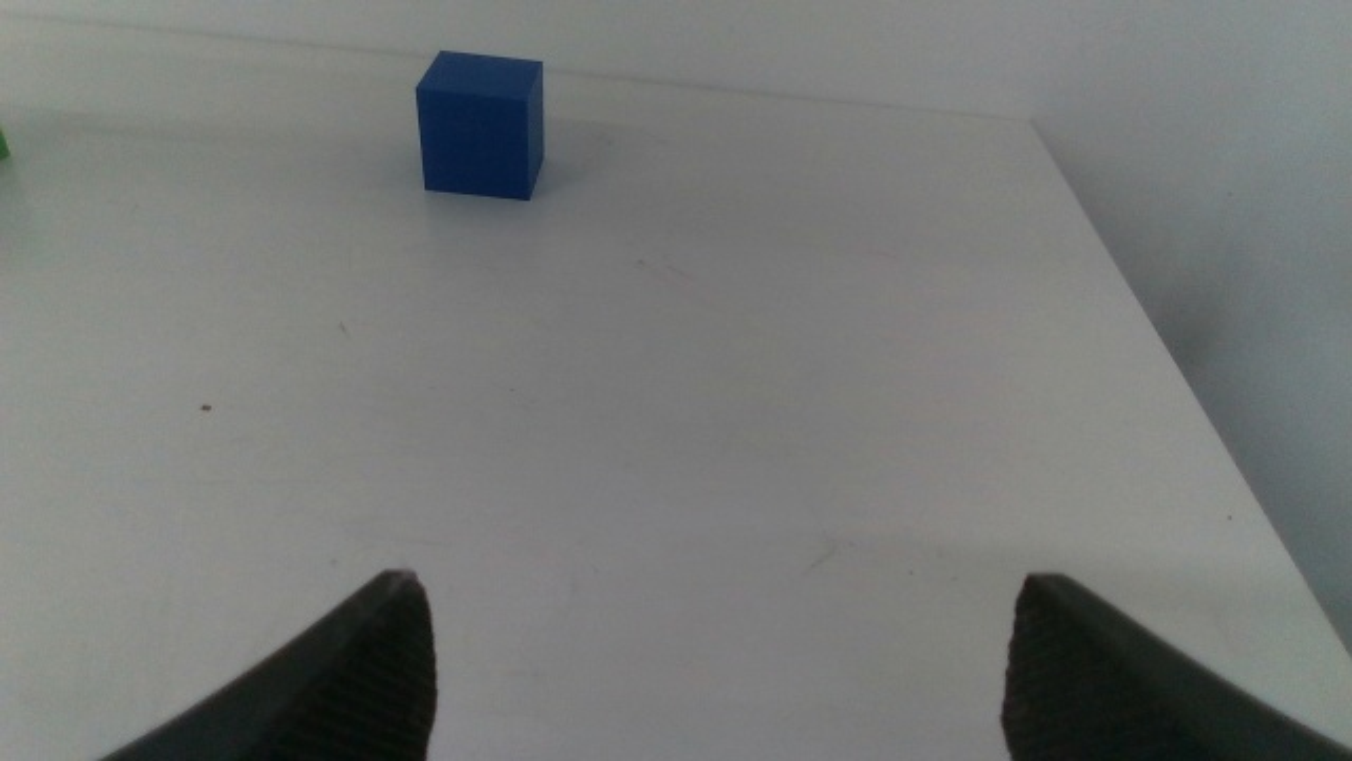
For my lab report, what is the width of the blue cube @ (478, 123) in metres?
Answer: 0.060 m
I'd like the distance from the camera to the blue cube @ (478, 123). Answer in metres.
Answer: 0.447 m
